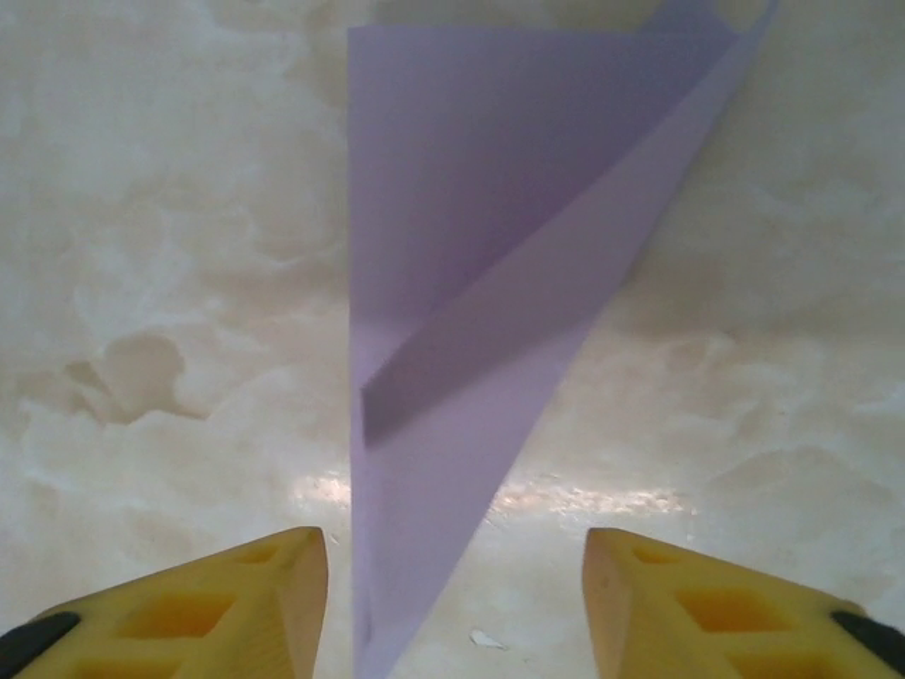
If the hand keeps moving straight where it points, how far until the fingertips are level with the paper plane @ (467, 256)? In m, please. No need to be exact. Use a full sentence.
Looking down the gripper's axis, the fingertips are behind the paper plane @ (467, 256) by 0.06 m.

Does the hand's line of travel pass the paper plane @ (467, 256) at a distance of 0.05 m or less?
Yes.

